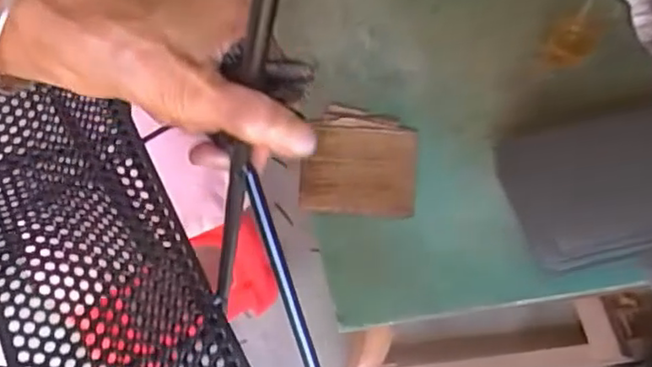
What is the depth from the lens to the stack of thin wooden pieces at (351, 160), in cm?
78.5
